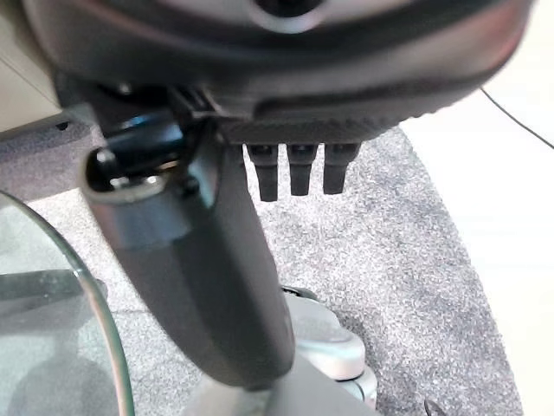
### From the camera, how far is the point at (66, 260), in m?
approx. 0.175 m

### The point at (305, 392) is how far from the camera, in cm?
approx. 11.0 cm

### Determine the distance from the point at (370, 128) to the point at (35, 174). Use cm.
approx. 72.0 cm

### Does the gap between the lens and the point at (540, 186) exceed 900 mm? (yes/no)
no

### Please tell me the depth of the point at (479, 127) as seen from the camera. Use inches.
approx. 21.4 in

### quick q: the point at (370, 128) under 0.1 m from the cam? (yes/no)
yes

